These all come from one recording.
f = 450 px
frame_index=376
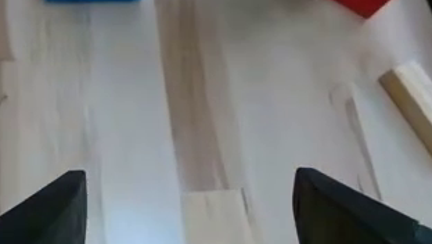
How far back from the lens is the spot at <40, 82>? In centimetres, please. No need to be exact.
25cm
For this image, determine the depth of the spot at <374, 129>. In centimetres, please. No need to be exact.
32cm
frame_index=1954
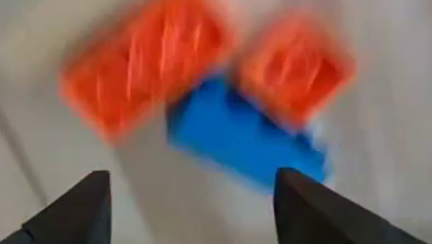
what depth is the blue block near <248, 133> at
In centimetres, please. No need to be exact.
18cm
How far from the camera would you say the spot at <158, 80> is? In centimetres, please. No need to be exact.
17cm
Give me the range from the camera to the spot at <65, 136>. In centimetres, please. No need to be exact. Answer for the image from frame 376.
25cm
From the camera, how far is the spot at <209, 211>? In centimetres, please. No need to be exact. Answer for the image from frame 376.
26cm
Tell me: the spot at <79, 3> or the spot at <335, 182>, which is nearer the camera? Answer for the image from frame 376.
The spot at <335, 182>
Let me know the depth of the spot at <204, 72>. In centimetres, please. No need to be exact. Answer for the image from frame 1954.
18cm
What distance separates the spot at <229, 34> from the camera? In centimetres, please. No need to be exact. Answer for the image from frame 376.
31cm
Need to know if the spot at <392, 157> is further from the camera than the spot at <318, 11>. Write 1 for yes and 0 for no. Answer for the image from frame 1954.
1
